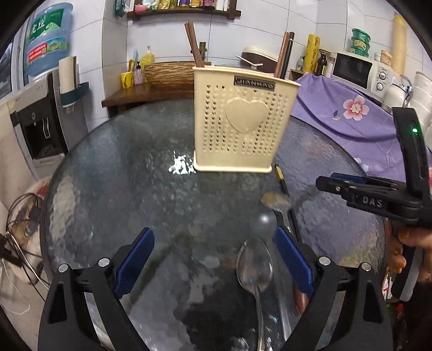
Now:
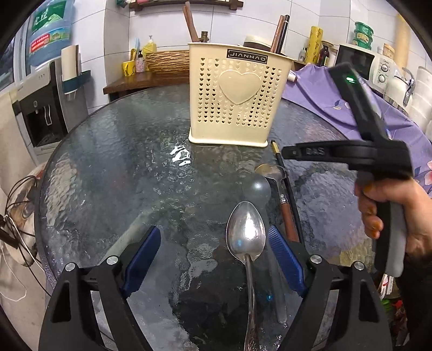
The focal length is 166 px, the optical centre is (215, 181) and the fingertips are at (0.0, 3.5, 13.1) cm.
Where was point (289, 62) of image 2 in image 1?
[295, 88]
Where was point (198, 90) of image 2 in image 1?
[204, 119]
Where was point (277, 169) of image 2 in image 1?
[282, 199]
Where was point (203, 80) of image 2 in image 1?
[209, 109]
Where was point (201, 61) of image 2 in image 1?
[207, 89]
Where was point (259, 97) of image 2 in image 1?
[265, 125]
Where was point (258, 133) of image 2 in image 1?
[263, 160]
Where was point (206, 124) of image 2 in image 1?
[212, 152]
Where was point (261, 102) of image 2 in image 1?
[267, 129]
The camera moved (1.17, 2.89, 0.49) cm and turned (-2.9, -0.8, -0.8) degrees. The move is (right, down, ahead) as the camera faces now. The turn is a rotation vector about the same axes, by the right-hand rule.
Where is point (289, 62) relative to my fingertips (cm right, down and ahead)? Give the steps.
Match in image 1: (295, 88)
Lens distortion: too large to triangulate
Estimated depth ≈ 16.1 cm
Right of the camera ≈ 9.7 cm
Down from the camera ≈ -15.7 cm
From the fingertips = (right, down, depth) - fingertips = (9.7, -15.7, 16.1) - (0.0, 3.5, 13.1) = (9.7, -19.2, 3.0) cm
Between the fingers? no
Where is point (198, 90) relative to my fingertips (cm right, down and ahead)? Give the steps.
Match in image 1: (204, 119)
Lens distortion: too large to triangulate
Estimated depth ≈ 19.6 cm
Right of the camera ≈ -2.3 cm
Down from the camera ≈ -12.0 cm
From the fingertips = (right, down, depth) - fingertips = (-2.3, -12.0, 19.6) - (0.0, 3.5, 13.1) = (-2.3, -15.5, 6.5) cm
Between the fingers? no
